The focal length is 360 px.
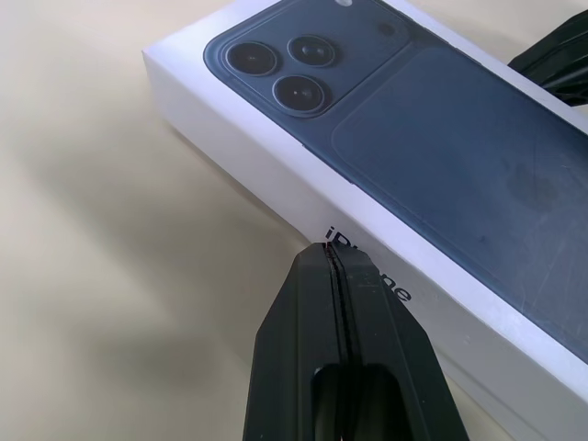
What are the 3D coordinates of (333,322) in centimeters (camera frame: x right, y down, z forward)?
(0.7, 1.8, 6.4)

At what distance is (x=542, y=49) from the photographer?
0.453ft

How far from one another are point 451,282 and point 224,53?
0.289 feet

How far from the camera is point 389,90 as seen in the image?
0.11m

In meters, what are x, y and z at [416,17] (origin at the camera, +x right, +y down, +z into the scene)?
(0.045, -0.074, 0.130)

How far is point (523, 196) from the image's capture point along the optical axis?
10.2cm

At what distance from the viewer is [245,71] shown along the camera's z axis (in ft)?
0.34

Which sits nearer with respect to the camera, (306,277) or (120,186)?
(306,277)

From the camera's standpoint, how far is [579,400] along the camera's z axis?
78mm

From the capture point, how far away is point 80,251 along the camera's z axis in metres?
0.11

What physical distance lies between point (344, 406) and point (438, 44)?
12.1cm

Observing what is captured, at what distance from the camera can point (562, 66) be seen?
0.13m

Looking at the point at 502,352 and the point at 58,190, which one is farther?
the point at 58,190

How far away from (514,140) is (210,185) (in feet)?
0.33

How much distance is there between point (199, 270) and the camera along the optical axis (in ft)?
0.36

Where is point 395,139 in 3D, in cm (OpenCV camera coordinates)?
(2.9, -2.3, 10.2)

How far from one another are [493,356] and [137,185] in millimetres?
115

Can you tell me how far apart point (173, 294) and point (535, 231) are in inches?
4.09

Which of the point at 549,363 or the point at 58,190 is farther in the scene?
the point at 58,190

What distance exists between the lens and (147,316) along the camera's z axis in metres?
0.10

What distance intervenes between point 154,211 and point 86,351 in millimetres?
45
